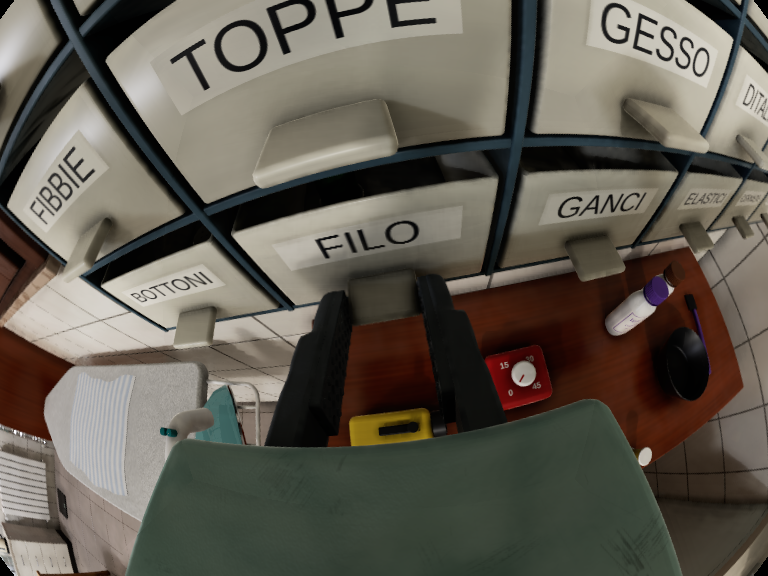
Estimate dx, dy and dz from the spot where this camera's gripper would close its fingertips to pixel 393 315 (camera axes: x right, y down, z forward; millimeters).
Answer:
(4, 14, -23)

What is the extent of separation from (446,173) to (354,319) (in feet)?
0.339

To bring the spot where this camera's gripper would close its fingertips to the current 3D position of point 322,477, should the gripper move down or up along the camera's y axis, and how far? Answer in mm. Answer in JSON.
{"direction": "down", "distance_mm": 32}

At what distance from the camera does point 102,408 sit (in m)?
0.425

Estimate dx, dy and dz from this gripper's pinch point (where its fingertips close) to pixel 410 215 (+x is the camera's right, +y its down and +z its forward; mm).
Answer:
(9, -21, -41)

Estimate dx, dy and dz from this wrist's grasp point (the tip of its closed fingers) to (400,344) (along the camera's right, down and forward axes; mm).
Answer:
(25, 90, 293)

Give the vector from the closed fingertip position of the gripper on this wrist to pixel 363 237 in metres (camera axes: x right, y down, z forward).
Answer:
(-0.007, -0.015, -0.034)

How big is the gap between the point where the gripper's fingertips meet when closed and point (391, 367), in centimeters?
30.4

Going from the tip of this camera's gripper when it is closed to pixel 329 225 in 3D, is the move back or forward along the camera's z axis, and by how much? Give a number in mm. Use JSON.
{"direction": "back", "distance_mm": 41}

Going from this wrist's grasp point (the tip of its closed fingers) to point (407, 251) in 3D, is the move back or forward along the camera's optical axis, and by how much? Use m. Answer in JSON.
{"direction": "back", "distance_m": 0.023}

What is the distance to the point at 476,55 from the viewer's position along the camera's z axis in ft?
0.156

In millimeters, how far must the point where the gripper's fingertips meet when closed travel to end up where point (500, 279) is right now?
349

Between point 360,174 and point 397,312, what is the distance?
11.4 centimetres

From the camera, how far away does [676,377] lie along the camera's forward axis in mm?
287

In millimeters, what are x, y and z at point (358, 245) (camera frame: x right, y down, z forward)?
(-10, -16, 105)

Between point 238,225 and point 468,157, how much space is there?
9.5 centimetres

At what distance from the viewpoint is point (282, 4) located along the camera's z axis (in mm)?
33

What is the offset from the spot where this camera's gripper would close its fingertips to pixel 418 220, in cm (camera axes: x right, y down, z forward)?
(1.2, -2.0, -3.9)

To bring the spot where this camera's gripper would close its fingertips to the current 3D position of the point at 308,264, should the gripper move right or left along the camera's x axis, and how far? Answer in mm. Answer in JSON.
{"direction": "left", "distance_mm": 30}

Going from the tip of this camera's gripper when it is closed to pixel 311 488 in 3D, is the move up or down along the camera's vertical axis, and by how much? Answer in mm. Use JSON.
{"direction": "down", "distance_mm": 33}
